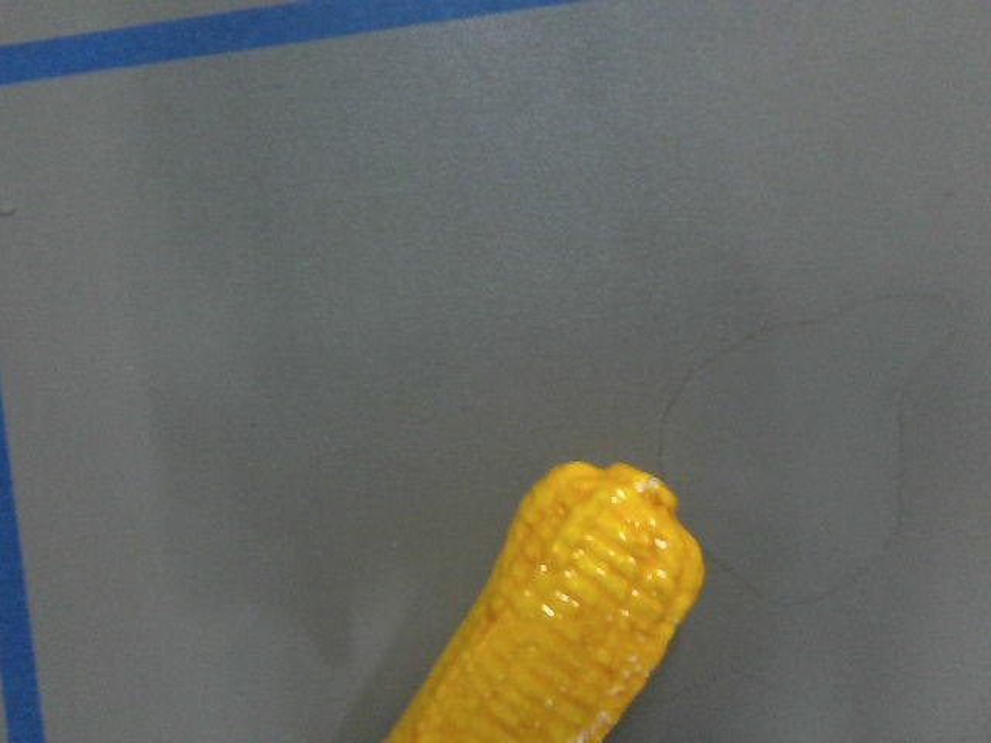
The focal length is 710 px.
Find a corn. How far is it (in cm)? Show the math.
Location: (579, 610)
Opposite edges: (485, 589), (645, 680)
Size in the image = √((645 - 485)² + (680 - 589)²) = 184 px
True size ≈ 3.8 cm
Depth = focal length · true size / size in the image = 710 · 3.8 / 184 = 14.7 cm
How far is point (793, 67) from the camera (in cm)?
18.0
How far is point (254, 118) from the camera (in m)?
0.183
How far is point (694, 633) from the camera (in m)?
0.182
